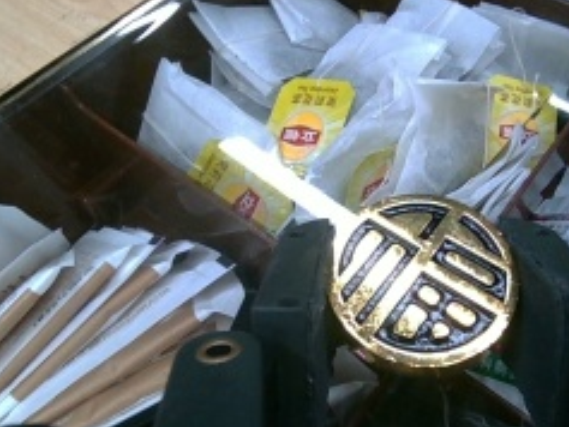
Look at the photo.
Operator: depth of the surface at column 325, row 351
(in cm)
Robot: 7.9
Operator: depth of the surface at column 538, row 137
(in cm)
Robot: 13.6
Operator: depth of the surface at column 68, row 349
(in cm)
Robot: 13.9
Operator: depth of the surface at column 457, row 317
(in cm)
Robot: 7.7
Operator: depth of the surface at column 409, row 39
(in cm)
Robot: 16.1
